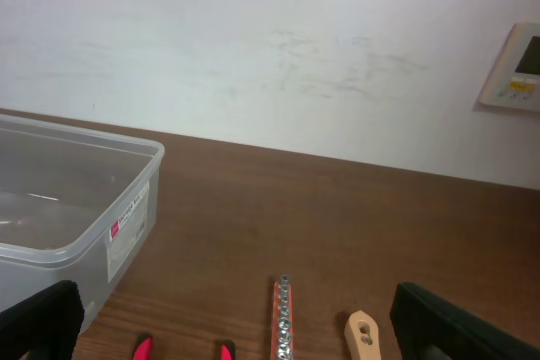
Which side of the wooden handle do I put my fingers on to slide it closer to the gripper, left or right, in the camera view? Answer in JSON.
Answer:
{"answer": "right"}
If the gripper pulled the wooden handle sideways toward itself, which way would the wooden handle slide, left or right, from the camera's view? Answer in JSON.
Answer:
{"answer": "left"}
